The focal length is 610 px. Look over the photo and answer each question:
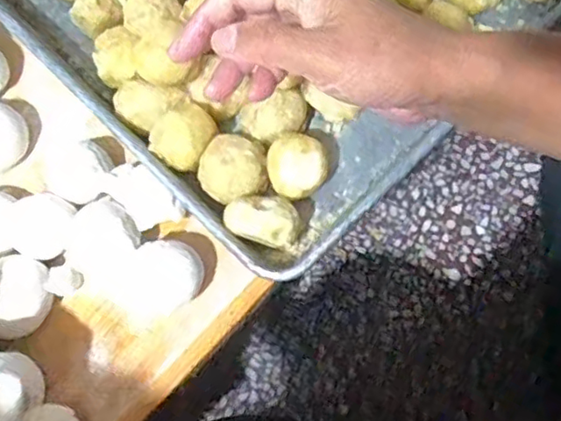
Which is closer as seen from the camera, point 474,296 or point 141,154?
point 141,154

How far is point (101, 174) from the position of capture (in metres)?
0.481

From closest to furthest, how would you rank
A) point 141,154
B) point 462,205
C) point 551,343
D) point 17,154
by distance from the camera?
point 141,154 → point 17,154 → point 551,343 → point 462,205

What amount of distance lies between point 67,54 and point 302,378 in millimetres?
423

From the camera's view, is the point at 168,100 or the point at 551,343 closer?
the point at 168,100

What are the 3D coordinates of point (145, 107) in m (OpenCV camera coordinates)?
(-0.105, -0.080, 0.479)

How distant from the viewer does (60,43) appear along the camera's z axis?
539 millimetres

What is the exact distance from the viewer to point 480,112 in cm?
30.1

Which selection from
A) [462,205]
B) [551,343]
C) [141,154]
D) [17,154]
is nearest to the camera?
[141,154]

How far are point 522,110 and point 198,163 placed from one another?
0.251 metres

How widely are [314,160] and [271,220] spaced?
0.060m

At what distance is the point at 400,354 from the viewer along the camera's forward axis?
2.300 feet

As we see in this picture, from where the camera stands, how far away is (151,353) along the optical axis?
0.465 metres

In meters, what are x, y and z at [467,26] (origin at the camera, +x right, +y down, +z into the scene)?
(0.156, -0.153, 0.499)

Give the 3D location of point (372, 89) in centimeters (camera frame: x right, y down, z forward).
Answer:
(4.3, -5.7, 28.3)

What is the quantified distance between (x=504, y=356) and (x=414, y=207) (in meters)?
0.204

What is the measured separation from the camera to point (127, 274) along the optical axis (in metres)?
0.473

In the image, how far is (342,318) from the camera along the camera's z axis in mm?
715

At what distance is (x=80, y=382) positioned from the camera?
1.525 ft

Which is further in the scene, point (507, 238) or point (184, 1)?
point (507, 238)

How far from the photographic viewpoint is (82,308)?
480 mm

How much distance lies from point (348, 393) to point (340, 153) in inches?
12.88

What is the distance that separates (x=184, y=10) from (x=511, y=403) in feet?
1.753
